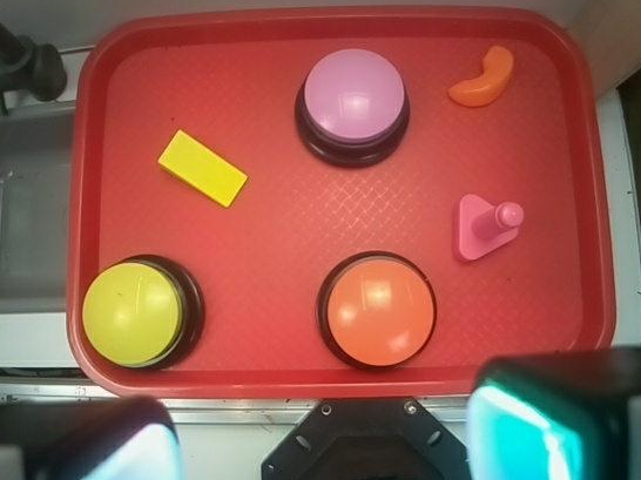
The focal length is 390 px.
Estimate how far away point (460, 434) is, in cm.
28.5
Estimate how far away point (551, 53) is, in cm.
31.5
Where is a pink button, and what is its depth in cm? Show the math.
Pixel: (353, 102)
Edges: (303, 100), (404, 92)
Span in the image = √((404 − 303)² + (100 − 92)²) = 101 px
Physical span ≈ 7.4 cm
Distance = focal length × physical span ÷ span in the image = 390 × 7.4 ÷ 101 = 28.6 cm
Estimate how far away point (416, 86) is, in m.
0.312
